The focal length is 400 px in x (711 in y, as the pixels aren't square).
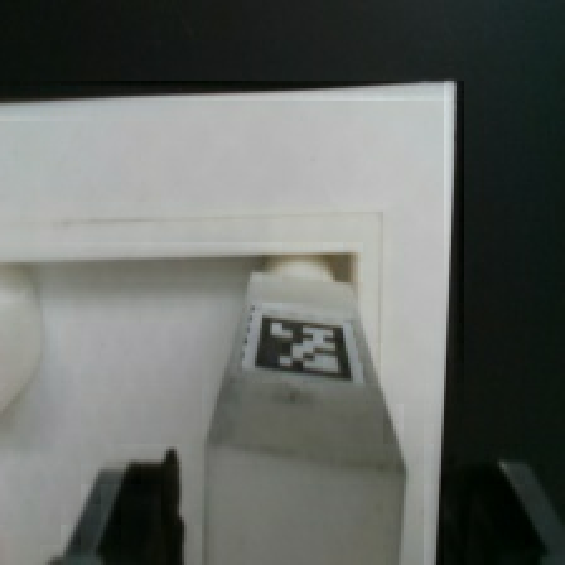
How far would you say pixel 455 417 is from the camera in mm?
157

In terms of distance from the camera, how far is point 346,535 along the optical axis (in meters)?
0.064

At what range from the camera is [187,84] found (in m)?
0.141

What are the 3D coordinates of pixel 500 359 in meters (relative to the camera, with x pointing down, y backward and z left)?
(0.018, -0.153, -0.082)

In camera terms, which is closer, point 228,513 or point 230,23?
point 228,513

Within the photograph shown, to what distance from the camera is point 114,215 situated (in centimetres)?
11.9

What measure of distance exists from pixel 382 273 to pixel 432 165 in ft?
0.074

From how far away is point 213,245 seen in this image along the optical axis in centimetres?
12.0

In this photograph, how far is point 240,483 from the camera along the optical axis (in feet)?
0.202

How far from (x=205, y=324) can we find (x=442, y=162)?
0.089 metres

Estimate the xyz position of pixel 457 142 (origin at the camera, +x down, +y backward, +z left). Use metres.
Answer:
(-0.027, -0.142, -0.061)

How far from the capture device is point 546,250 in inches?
5.79

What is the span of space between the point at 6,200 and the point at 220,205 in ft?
0.212

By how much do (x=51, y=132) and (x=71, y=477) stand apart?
8.5cm

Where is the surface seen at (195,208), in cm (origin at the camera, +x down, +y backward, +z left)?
(-1.2, -11.9, 2.7)

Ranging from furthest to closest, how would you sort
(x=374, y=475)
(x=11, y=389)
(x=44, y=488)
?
(x=44, y=488)
(x=11, y=389)
(x=374, y=475)

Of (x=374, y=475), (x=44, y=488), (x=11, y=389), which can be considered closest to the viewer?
(x=374, y=475)

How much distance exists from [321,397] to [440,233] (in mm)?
68

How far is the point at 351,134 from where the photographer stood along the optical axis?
4.52 inches

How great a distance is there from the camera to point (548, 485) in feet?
0.528

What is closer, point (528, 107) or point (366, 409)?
point (366, 409)

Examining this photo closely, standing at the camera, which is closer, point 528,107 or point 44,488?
point 528,107

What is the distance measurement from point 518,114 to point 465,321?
0.045 meters
